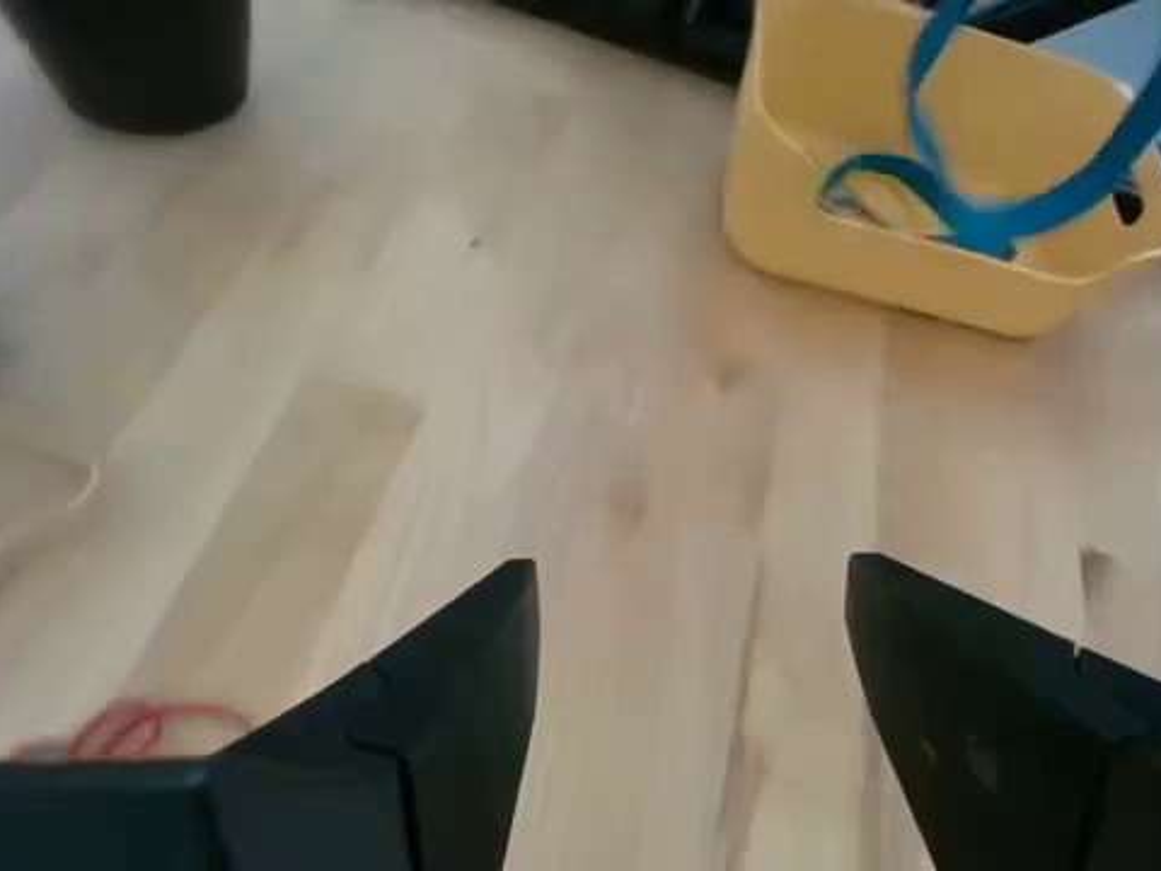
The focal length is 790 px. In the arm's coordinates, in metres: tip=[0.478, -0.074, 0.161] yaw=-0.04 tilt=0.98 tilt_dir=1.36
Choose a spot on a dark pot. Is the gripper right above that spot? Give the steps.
Dark pot: at (143, 59)
Where the gripper would land: (518, 799)
Error right in the picture ≈ -0.179 m
Error up in the picture ≈ 0.259 m
Picture right, in the arm's axes = (cos(yaw), sin(yaw)) = (cos(-0.04), sin(-0.04)) = (0.999, -0.040)
Picture up, in the arm's axes = (-sin(yaw), cos(yaw)) = (0.040, 0.999)
Move = error right · picture right + error up · picture up = -0.179 · (0.999, -0.040) + 0.259 · (0.040, 0.999) = (-0.168, 0.266) m
New position = tip + move = (0.478, -0.074) + (-0.168, 0.266) = (0.310, 0.192) m
Length of the move = √((-0.168)² + 0.266²) = 0.315 m
Lined up (within 0.02 m)? 0.315 ≥ 0.02, so no
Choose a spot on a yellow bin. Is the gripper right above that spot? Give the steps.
Yellow bin: at (1021, 107)
Where the gripper would land: (518, 799)
Error right in the picture ≈ 0.235 m
Error up in the picture ≈ 0.339 m
Picture right, in the arm's axes = (cos(yaw), sin(yaw)) = (cos(-0.04), sin(-0.04)) = (0.999, -0.040)
Picture up, in the arm's axes = (-sin(yaw), cos(yaw)) = (0.040, 0.999)
Move = error right · picture right + error up · picture up = 0.235 · (0.999, -0.040) + 0.339 · (0.040, 0.999) = (0.248, 0.329) m
New position = tip + move = (0.478, -0.074) + (0.248, 0.329) = (0.726, 0.255) m
Length of the move = √(0.248² + 0.329²) = 0.412 m
Lined up (within 0.02 m)? 0.412 ≥ 0.02, so no
